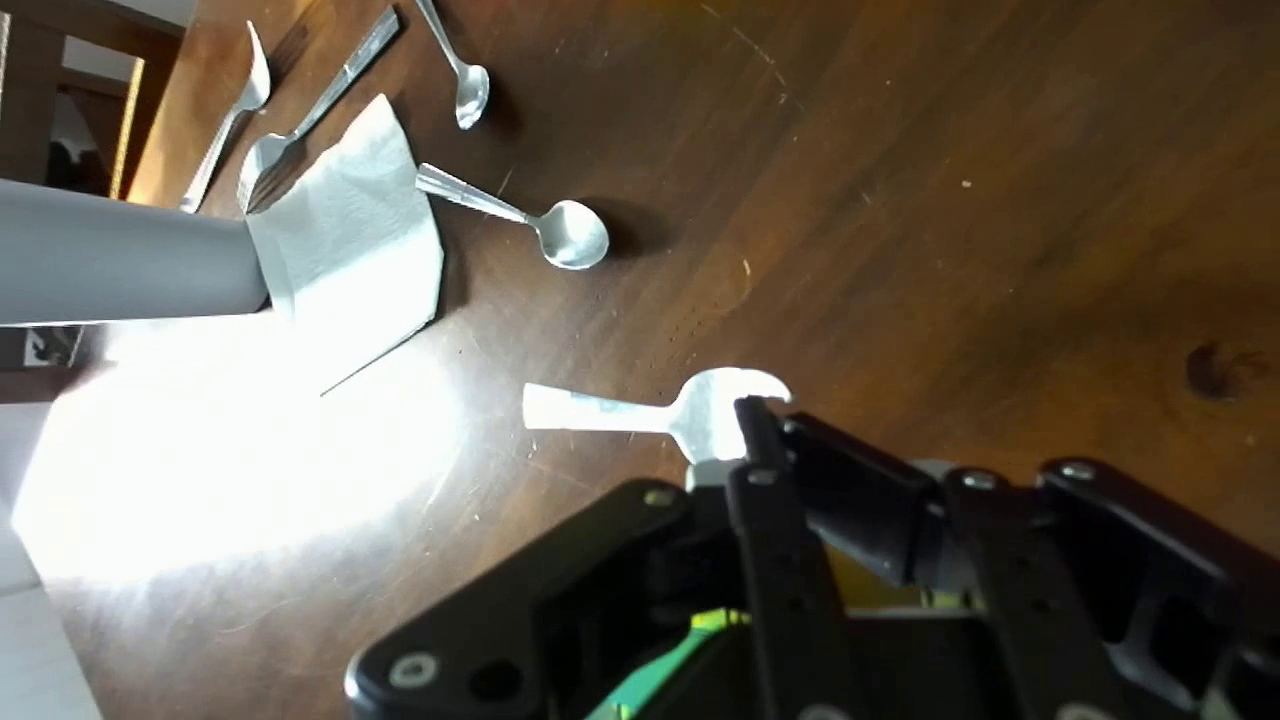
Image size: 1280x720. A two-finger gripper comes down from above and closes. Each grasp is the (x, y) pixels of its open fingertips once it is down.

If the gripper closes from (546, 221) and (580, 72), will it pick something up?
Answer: No

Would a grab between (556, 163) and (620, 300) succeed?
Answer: Yes

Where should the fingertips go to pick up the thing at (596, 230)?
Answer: [[558, 307], [579, 159]]

